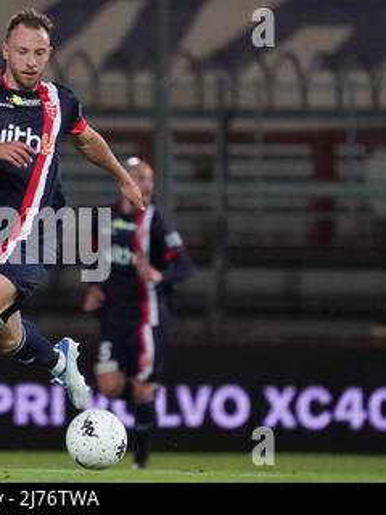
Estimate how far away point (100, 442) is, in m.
10.344
